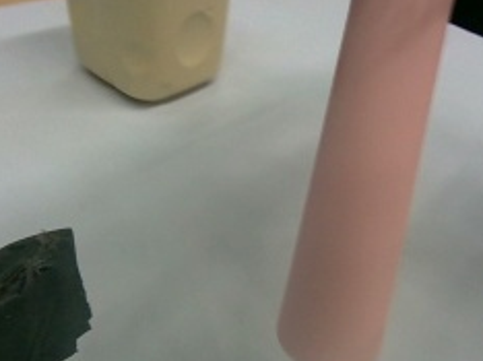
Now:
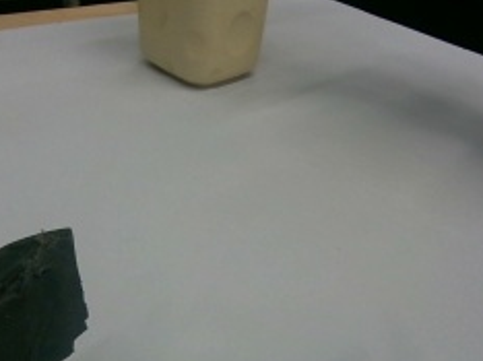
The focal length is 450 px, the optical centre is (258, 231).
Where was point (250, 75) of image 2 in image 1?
[211, 82]
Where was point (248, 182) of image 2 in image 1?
[194, 249]
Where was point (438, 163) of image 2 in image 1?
[429, 205]
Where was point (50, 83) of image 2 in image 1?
out of view
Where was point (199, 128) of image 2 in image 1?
[141, 167]
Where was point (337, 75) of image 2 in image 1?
[317, 76]
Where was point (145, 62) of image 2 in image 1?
[83, 70]
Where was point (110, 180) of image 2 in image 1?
hidden
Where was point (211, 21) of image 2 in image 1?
[155, 28]
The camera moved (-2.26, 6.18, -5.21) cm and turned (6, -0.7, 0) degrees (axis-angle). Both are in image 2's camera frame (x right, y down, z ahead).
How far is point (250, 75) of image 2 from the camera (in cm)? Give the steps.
Match in image 1: (211, 82)
Lens distortion: small
Without the rotation = (211, 82) rotated by (-6, 0.7, 0) degrees = (218, 133)
Disparity in y = 133 - 75 = 58 px
Pixels from centre = 133 - 231 = -98 px
Depth = (focal length * move down - pixels from centre * move ahead) / disparity = (450 * 6.18 - (-98) * (-5.21)) / 58 = (2781 - 510.58) / 58 = 2270.42 / 58 = 39.1 cm
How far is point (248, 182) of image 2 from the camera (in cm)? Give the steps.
Match in image 1: (194, 249)
Lens distortion: small
Without the rotation = (194, 249) rotated by (-6, 0.7, 0) degrees = (199, 297)
Disparity in y = 297 - 182 = 115 px
Pixels from centre = 297 - 231 = 66 px
Depth = (focal length * move down - pixels from centre * move ahead) / disparity = (450 * 6.18 - 66 * (-5.21)) / 115 = (2781 - (-343.86)) / 115 = 3124.86 / 115 = 27.2 cm
